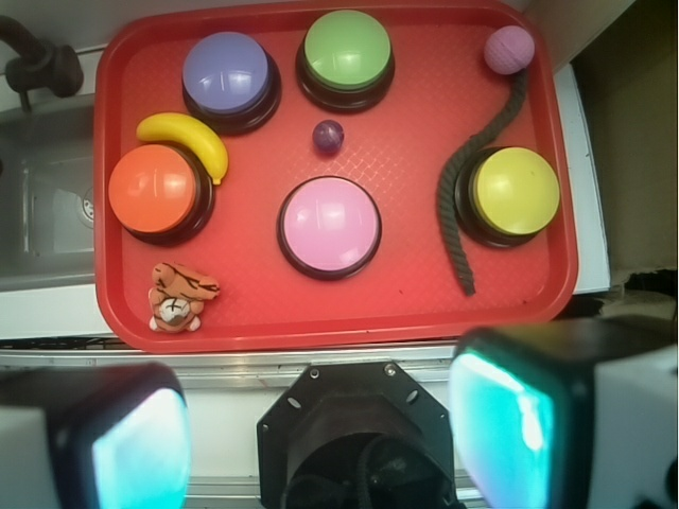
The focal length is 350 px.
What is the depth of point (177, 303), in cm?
27.3
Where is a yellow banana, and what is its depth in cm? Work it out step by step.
Pixel: (192, 139)
Edges: (147, 117), (227, 165)
Size in the image = √((227 − 147)² + (165 − 117)²) = 93 px
Physical size ≈ 7.8 cm
Distance from the camera = focal length × physical size / size in the image = 350 × 7.8 / 93 = 29.4 cm
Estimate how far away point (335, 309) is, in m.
0.297
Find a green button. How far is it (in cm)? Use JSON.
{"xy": [345, 48], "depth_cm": 27.8}
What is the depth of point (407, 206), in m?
0.303
